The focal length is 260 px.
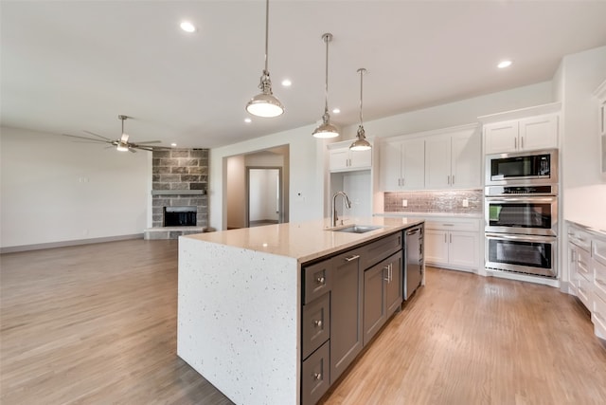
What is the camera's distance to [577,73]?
118 inches

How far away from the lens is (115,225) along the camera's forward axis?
288 inches

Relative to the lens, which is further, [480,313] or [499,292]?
[499,292]

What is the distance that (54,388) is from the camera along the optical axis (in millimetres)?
1624

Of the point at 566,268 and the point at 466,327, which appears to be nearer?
the point at 466,327

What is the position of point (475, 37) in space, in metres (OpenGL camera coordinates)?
(1.74, 1.66, -2.59)

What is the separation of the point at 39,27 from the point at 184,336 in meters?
3.09

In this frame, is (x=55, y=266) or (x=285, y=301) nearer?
(x=285, y=301)

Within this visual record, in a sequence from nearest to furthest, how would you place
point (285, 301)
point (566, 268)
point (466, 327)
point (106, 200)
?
1. point (285, 301)
2. point (466, 327)
3. point (566, 268)
4. point (106, 200)

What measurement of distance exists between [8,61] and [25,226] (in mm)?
4720

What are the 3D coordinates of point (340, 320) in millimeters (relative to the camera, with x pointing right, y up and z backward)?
(227, -712, -1557)

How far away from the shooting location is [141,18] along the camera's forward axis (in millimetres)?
2281

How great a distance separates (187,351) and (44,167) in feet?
23.3

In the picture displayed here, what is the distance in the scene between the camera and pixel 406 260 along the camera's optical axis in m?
2.70

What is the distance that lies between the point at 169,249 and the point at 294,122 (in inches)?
161

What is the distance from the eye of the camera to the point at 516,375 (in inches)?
67.0

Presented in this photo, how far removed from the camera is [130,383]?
1.67 m

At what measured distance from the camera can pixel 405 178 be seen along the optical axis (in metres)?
4.64

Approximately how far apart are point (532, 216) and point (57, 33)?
5774mm

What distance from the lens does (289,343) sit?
48.8 inches

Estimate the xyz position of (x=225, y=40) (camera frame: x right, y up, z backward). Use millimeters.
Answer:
(-787, 1650, -2617)

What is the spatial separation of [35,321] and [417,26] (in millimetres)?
4649

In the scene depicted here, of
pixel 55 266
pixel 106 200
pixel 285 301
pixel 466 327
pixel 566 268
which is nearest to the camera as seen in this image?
pixel 285 301
